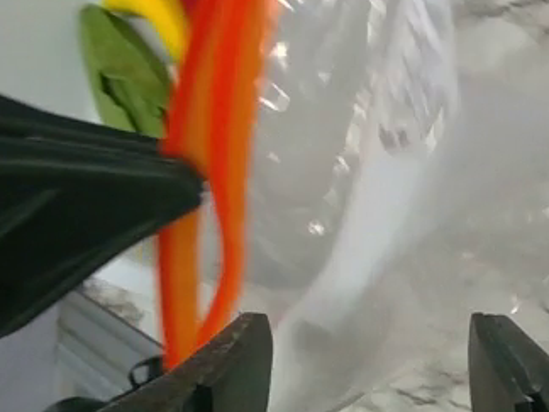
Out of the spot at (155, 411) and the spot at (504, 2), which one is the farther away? the spot at (504, 2)
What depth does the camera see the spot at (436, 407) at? 41.8 cm
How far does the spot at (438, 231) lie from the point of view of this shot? 41.6 cm
